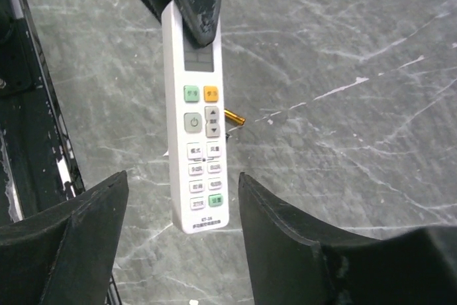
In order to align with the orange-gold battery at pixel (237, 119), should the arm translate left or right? Hmm, right.
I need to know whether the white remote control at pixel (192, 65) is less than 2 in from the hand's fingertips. no
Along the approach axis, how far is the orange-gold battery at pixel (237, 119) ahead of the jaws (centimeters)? Roughly 18.9 cm.
